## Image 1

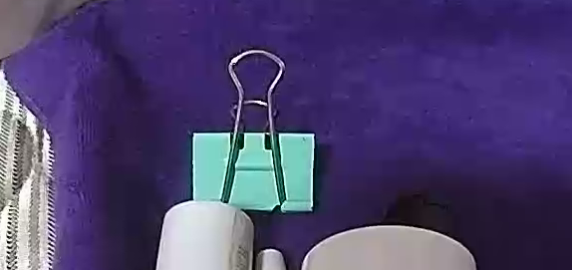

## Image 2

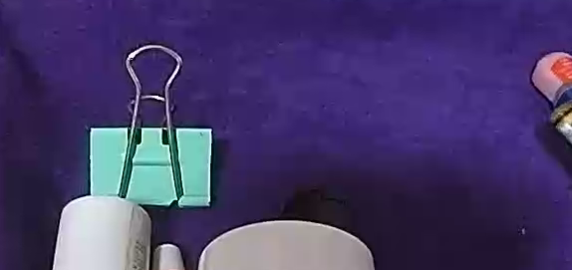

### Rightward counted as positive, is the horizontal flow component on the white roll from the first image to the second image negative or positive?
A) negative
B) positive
A

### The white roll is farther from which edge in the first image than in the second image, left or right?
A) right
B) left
B

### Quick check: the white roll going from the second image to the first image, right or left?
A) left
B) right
B

